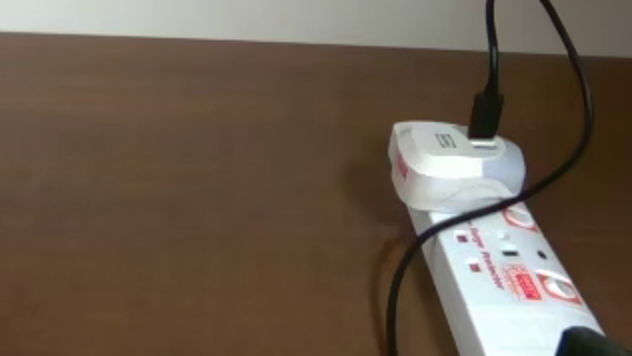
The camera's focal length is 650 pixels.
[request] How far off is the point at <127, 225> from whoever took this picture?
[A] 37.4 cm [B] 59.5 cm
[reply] [A] 37.4 cm
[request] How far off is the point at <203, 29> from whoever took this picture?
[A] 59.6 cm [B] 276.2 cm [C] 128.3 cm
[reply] [A] 59.6 cm
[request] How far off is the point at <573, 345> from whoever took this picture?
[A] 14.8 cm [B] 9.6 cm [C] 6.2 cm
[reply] [B] 9.6 cm
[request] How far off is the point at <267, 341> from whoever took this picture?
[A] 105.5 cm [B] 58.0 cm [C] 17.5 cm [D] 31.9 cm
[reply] [D] 31.9 cm
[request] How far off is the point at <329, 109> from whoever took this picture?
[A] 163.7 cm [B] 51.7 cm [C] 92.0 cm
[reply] [B] 51.7 cm
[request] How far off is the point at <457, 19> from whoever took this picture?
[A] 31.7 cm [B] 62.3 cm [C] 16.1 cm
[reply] [B] 62.3 cm
